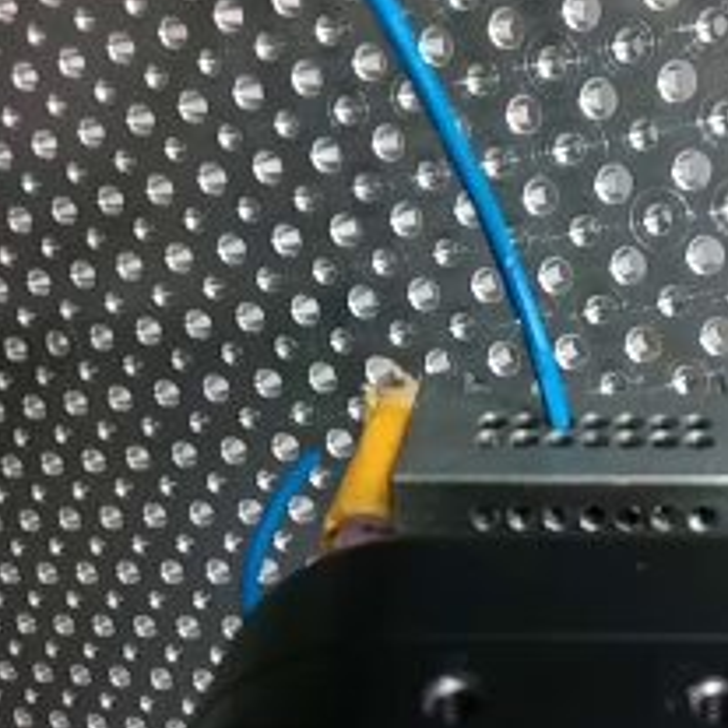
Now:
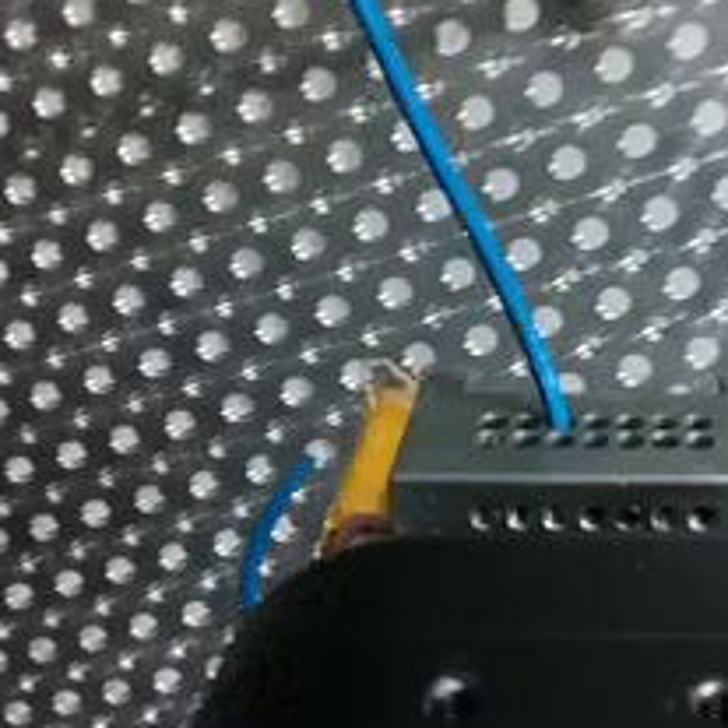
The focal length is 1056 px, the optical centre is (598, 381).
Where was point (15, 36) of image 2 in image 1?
out of view
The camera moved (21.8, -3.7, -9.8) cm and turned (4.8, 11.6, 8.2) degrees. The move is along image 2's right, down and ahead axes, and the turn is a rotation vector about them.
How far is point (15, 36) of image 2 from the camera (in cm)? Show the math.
In image 1: out of view, so can't triangulate
Depth by eye ≈ 30.5 cm
